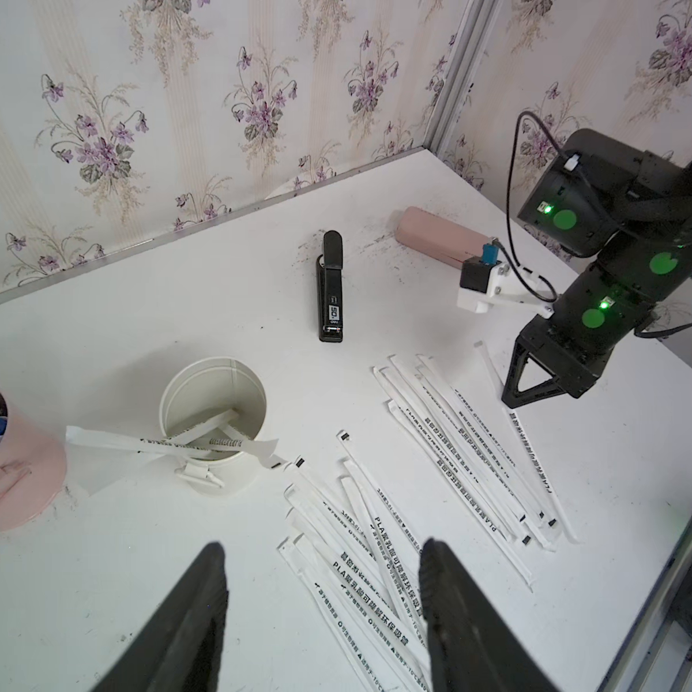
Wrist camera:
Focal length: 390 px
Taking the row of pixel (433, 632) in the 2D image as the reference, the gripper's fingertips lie above it.
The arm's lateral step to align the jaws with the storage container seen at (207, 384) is 13 centimeters left.
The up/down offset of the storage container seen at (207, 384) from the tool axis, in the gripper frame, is 12 centimeters down.
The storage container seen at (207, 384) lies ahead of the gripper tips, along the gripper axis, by 27 centimeters.
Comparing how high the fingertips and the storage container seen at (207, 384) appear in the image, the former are lower.
